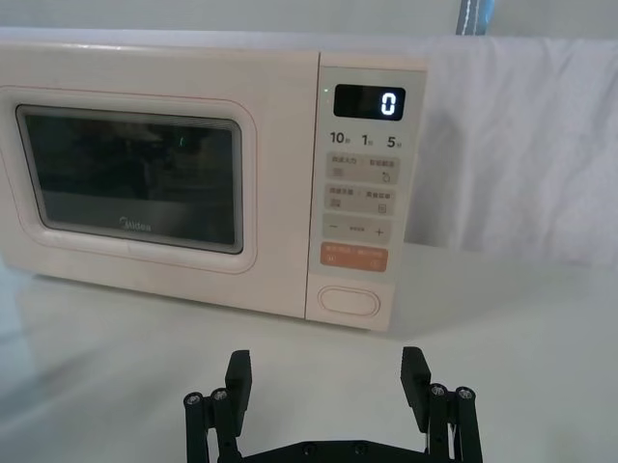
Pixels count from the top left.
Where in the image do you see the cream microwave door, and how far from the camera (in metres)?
(131, 178), 0.358 m
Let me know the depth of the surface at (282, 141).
Somewhere near 0.311 m.
